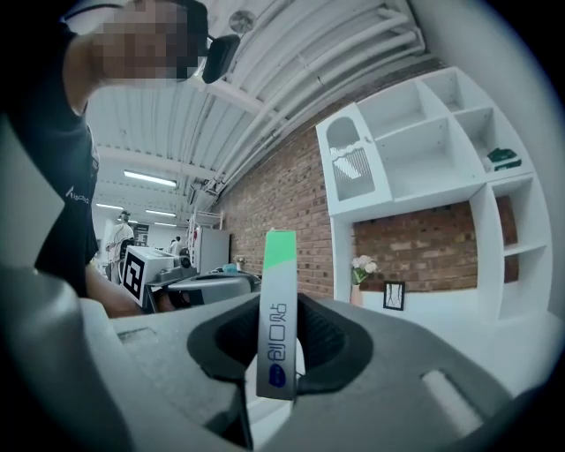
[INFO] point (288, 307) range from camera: 8.4 cm
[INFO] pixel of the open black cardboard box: no open black cardboard box visible
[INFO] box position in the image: (276, 301)
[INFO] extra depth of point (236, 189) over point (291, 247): 268.8 cm
